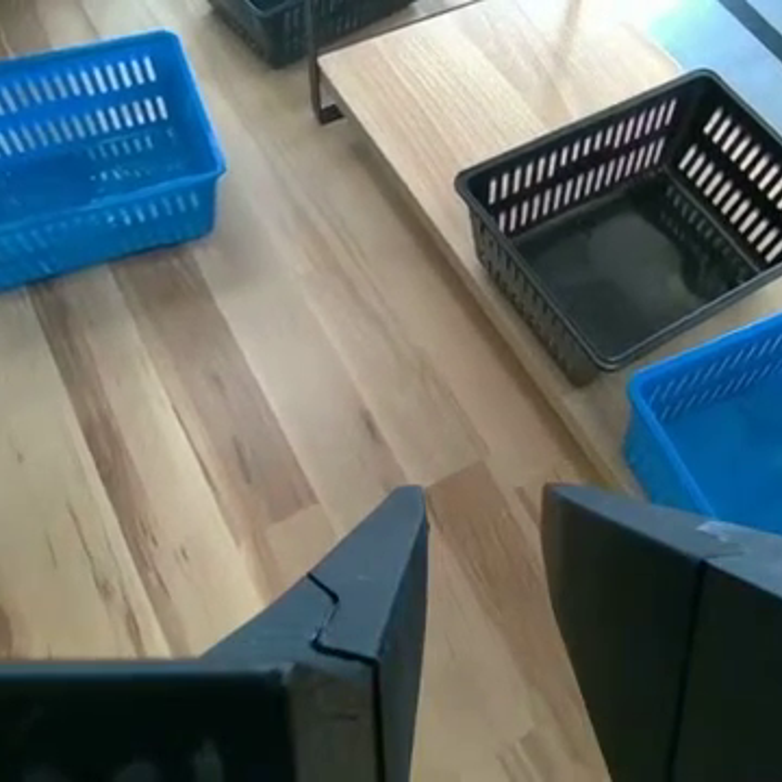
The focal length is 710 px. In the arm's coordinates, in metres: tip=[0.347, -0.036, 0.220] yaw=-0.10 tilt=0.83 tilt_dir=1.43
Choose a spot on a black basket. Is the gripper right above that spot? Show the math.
Black basket: at (652, 209)
Going straight down, the gripper lands at: (425, 669)
Offset right in the picture ≈ 0.126 m
Offset up in the picture ≈ 0.238 m
Picture right, in the arm's axes = (cos(yaw), sin(yaw)) = (cos(-0.10), sin(-0.10)) = (0.995, -0.100)
Picture up, in the arm's axes = (-sin(yaw), cos(yaw)) = (0.100, 0.995)
Move = offset right * picture right + offset up * picture up = 0.126 * (0.995, -0.100) + 0.238 * (0.100, 0.995) = (0.149, 0.224) m
New position = tip + move = (0.347, -0.036) + (0.149, 0.224) = (0.496, 0.188) m
Length of the move = sqrt(0.149^2 + 0.224^2) = 0.269 m
Lined up (within 0.02 m)? 0.269 >= 0.02, so no
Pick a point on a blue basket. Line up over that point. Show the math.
Blue basket: at (57, 164)
Going straight down, the gripper lands at: (425, 669)
Offset right in the picture ≈ -0.220 m
Offset up in the picture ≈ 0.277 m
Picture right, in the arm's axes = (cos(yaw), sin(yaw)) = (cos(-0.10), sin(-0.10)) = (0.995, -0.100)
Picture up, in the arm's axes = (-sin(yaw), cos(yaw)) = (0.100, 0.995)
Move = offset right * picture right + offset up * picture up = -0.220 * (0.995, -0.100) + 0.277 * (0.100, 0.995) = (-0.191, 0.298) m
New position = tip + move = (0.347, -0.036) + (-0.191, 0.298) = (0.156, 0.262) m
Length of the move = sqrt((-0.191)^2 + 0.298^2) = 0.354 m
Already lined up (within 0.02 m)? 0.354 >= 0.02, so no
